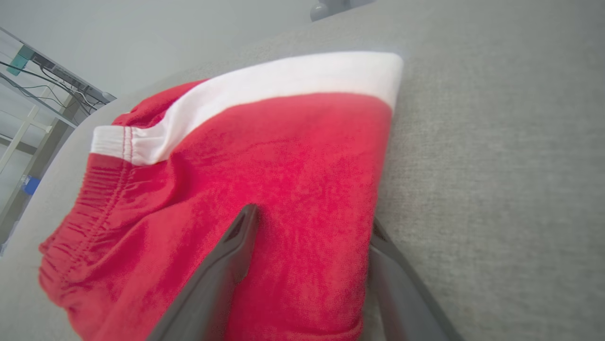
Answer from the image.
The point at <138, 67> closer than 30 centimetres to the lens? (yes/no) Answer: No
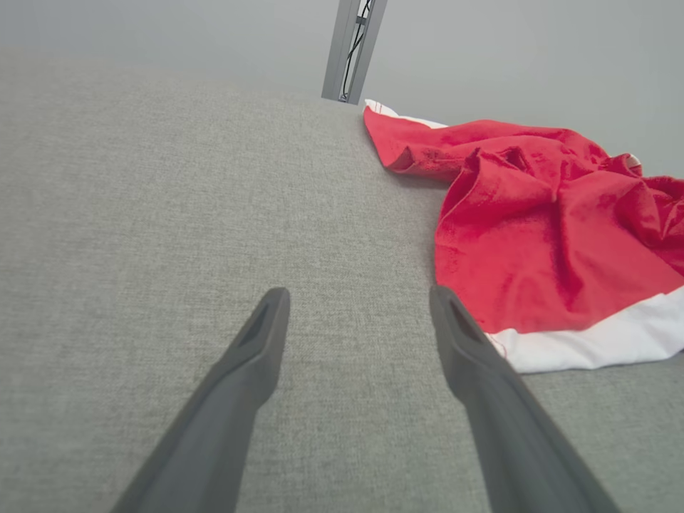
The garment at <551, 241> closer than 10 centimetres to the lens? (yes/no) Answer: No
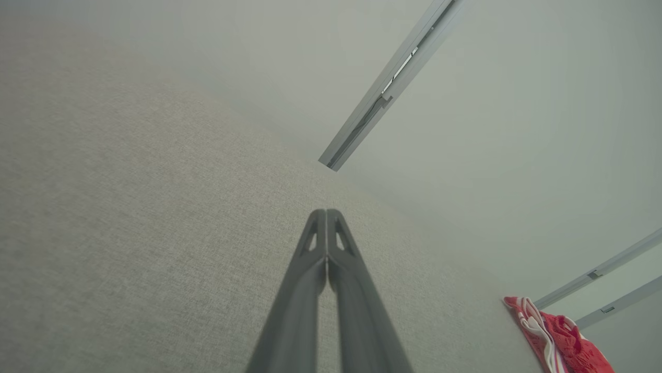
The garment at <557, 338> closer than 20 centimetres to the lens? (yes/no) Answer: No
